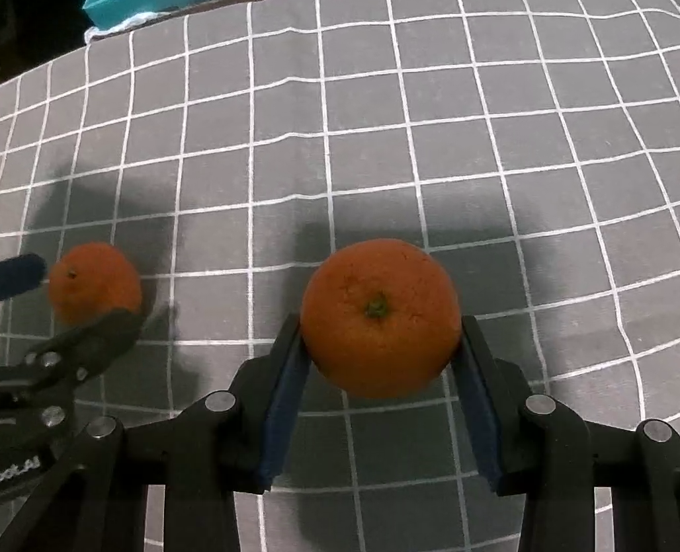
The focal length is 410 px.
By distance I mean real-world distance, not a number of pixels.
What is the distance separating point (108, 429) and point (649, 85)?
10.64 inches

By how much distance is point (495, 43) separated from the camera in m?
0.182

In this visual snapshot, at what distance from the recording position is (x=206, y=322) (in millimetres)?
178

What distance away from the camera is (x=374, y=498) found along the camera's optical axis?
0.475 feet

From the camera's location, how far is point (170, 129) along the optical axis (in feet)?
0.667

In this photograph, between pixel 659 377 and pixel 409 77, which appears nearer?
pixel 659 377

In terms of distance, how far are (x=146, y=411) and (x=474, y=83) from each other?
0.747ft

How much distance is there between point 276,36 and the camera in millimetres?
194

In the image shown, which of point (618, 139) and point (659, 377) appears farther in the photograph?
point (618, 139)

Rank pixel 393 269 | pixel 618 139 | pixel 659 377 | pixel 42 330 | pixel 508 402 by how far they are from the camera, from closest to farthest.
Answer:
pixel 508 402
pixel 393 269
pixel 659 377
pixel 618 139
pixel 42 330

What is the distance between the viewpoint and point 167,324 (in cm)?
18.0

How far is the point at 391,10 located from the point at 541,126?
0.344 ft

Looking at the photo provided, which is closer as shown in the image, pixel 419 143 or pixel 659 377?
pixel 659 377

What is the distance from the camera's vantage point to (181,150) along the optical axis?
0.201 meters

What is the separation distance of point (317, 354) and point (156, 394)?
11.2 cm

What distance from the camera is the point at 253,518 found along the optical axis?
147 mm

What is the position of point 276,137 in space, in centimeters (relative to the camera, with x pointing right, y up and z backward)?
(-3.3, 6.8, -19.4)

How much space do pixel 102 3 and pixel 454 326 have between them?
420 millimetres

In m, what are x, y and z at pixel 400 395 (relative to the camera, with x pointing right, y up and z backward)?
(0.015, -0.031, -0.102)

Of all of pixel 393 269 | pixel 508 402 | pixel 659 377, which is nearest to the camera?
pixel 508 402

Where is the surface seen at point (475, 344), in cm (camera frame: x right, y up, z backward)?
(3.2, -1.7, -9.4)

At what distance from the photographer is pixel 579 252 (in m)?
0.158

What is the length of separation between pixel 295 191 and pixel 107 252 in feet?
0.302
